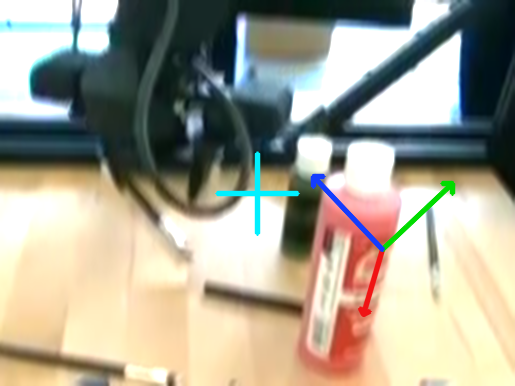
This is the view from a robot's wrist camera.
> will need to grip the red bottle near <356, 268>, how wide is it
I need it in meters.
0.047
